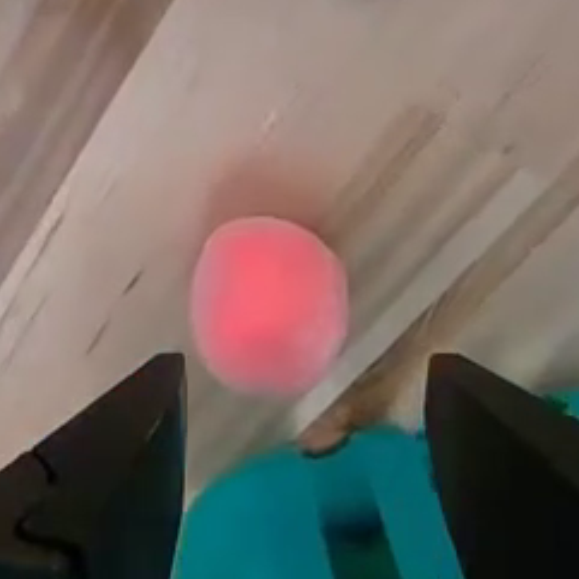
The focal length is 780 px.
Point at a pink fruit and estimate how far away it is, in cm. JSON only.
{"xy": [267, 303], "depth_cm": 14.1}
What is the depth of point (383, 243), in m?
0.17
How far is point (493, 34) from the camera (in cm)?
13.8
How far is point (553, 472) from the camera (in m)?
0.07
